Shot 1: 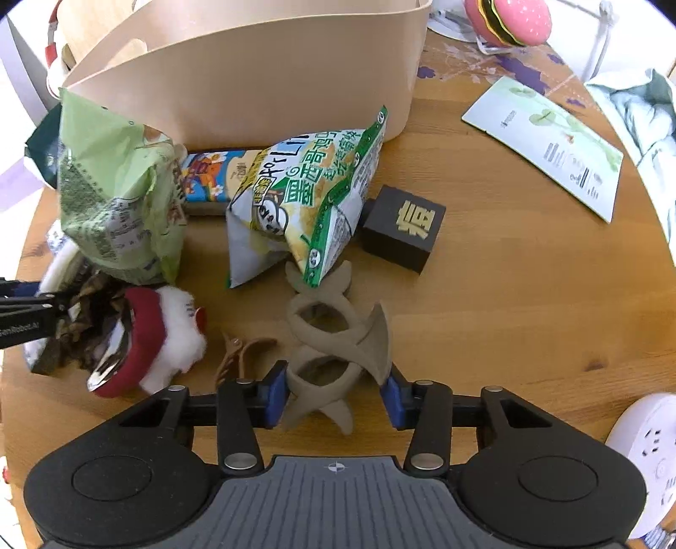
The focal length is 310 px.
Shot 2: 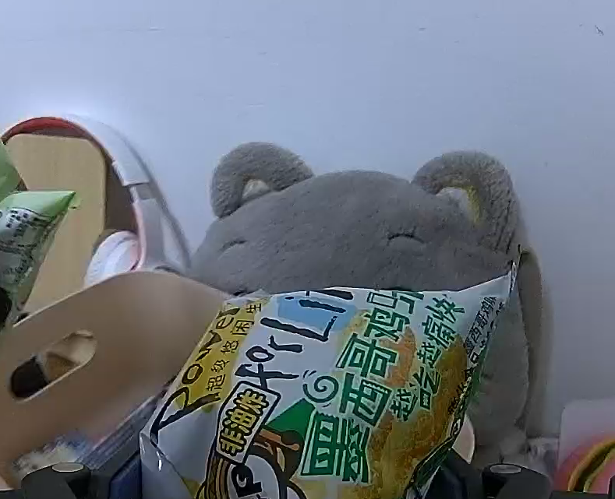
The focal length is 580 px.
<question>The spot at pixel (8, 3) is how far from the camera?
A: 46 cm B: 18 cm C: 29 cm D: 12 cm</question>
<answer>A: 46 cm</answer>
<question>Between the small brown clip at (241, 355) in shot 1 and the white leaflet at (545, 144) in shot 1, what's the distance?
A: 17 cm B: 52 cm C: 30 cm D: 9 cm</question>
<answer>C: 30 cm</answer>
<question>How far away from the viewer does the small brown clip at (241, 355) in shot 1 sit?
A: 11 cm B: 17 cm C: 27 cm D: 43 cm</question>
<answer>B: 17 cm</answer>
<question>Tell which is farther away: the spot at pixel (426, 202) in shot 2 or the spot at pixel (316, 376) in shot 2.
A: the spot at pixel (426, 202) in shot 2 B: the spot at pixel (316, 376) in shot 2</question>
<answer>A: the spot at pixel (426, 202) in shot 2</answer>
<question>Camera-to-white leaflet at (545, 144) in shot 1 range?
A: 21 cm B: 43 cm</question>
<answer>A: 21 cm</answer>
